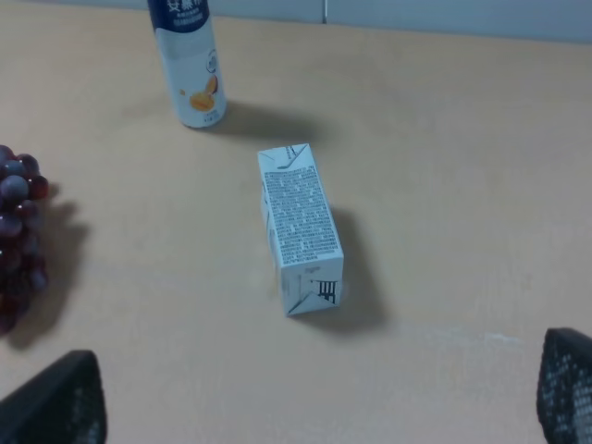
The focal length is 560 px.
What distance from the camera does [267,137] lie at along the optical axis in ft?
1.721

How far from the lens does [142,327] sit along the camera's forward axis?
39.9cm

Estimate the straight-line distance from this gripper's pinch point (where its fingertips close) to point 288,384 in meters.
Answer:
0.261

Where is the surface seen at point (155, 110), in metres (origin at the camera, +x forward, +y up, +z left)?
(0.552, 0.109, 0.138)

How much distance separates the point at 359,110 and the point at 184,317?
0.877 ft

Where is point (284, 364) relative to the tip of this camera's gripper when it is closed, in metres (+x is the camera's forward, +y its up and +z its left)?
(0.258, -0.065, 0.011)

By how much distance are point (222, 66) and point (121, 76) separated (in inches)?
4.10

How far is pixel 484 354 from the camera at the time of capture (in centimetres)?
38.0

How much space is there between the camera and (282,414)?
1.171 feet

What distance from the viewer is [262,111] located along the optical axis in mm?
548

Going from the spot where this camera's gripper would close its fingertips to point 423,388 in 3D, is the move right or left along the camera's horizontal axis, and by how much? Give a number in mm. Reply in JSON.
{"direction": "right", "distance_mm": 78}

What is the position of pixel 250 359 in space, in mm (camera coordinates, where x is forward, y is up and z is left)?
(381, -92, 32)

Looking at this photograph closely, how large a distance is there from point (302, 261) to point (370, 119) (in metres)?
0.228

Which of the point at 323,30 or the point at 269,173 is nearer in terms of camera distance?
the point at 269,173

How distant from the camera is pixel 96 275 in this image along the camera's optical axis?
429mm

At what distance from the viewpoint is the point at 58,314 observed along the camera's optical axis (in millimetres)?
407

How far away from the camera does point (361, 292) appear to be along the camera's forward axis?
413 millimetres

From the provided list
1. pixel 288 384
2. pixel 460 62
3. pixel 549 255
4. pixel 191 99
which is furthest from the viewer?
pixel 460 62

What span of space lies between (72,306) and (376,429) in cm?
23.0

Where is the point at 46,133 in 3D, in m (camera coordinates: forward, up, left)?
(0.531, 0.083, 0.234)

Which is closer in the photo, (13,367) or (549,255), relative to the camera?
(13,367)

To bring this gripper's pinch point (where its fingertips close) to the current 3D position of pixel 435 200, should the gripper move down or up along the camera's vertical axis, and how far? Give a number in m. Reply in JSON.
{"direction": "up", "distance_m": 0.049}

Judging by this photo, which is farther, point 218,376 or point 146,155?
point 146,155

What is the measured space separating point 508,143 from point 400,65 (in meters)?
0.148

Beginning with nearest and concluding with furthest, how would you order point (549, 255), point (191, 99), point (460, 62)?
1. point (549, 255)
2. point (191, 99)
3. point (460, 62)

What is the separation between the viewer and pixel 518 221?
1.489 feet

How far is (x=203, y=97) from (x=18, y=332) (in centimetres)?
24.5
